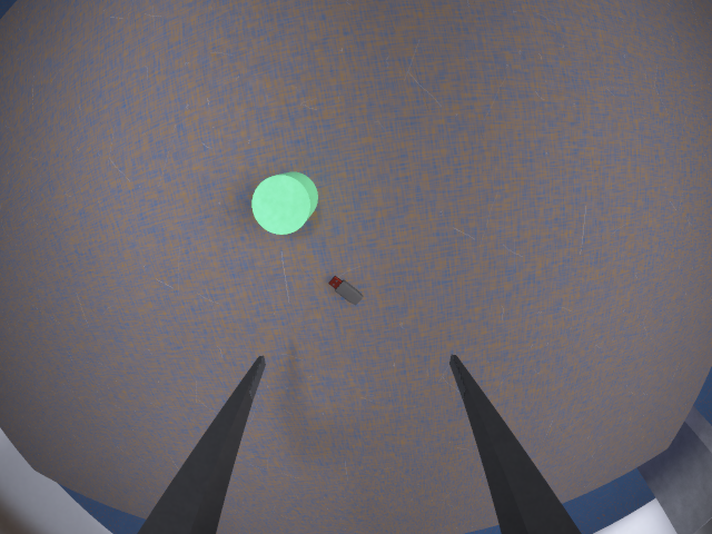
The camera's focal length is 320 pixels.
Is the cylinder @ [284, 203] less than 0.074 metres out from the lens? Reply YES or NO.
NO
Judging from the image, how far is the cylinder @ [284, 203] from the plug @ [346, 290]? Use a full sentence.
The Euclidean distance from the cylinder @ [284, 203] to the plug @ [346, 290] measures 0.084 metres.
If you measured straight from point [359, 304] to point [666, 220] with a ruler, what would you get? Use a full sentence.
A straight line from point [359, 304] to point [666, 220] would be 0.325 metres long.
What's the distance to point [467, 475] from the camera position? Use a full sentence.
Point [467, 475] appears at a camera distance of 0.327 metres.
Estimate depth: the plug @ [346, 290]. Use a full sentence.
The estimated depth of the plug @ [346, 290] from the camera is 0.233 metres.
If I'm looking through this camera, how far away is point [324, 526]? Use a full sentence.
Looking through the camera, point [324, 526] is about 0.382 metres away.
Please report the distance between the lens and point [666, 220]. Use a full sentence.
The estimated depth of point [666, 220] from the camera is 0.211 metres.
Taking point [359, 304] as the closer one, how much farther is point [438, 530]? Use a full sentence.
Measured from the camera, point [438, 530] sits behind point [359, 304] by 0.147 metres.
